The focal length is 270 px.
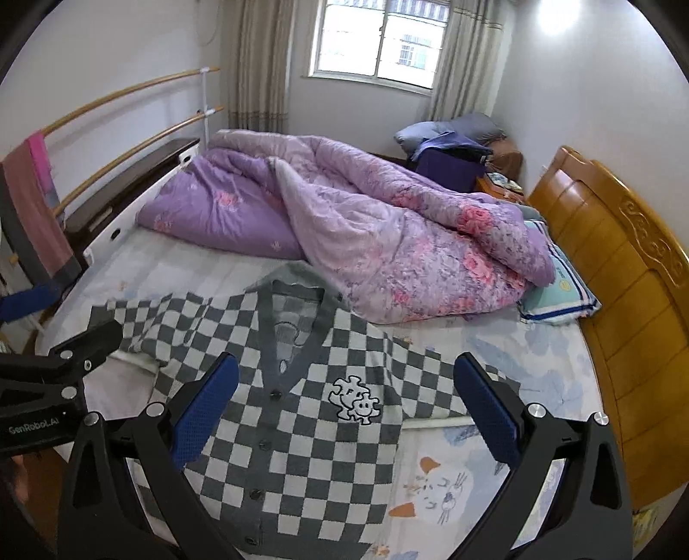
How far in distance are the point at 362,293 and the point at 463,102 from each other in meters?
2.290

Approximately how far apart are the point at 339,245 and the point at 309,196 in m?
0.165

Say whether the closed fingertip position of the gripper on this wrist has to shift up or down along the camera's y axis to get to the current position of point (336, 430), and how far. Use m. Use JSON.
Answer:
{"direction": "down", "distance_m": 0.209}

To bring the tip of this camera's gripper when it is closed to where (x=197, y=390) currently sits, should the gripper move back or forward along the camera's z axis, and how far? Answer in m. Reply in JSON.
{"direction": "back", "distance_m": 0.046}

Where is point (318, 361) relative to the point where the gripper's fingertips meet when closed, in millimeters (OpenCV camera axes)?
(-44, 115, 338)

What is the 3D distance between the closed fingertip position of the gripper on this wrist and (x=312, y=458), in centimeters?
32.6

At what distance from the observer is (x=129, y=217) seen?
1.100m

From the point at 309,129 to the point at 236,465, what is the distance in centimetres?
263.0

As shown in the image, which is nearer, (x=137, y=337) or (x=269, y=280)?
(x=137, y=337)

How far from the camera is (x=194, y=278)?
23.36 inches

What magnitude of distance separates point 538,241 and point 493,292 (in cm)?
19.7

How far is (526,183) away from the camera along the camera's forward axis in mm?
1310

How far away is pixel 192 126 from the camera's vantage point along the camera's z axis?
164.8 cm

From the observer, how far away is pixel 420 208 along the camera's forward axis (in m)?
0.690

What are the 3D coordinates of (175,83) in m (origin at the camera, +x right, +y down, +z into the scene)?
(-1.303, -1.528, 1.318)

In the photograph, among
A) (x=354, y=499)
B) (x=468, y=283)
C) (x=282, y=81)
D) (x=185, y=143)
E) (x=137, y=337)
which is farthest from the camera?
(x=282, y=81)

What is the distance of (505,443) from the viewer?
7.2 cm

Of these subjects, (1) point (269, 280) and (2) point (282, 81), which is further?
(2) point (282, 81)

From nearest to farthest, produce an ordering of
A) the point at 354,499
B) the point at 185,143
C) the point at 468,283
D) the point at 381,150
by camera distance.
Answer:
the point at 354,499 → the point at 468,283 → the point at 185,143 → the point at 381,150

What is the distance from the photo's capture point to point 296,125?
2.247 meters

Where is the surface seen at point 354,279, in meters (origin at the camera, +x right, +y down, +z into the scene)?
(0.027, 0.001, 0.593)

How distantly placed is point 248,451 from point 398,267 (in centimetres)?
47.7

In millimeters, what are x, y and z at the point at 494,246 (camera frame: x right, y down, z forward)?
(369, -80, 563)

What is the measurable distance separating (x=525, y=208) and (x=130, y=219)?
6.607 feet

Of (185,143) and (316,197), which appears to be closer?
(316,197)

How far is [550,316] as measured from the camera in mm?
599

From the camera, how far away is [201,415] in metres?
0.081
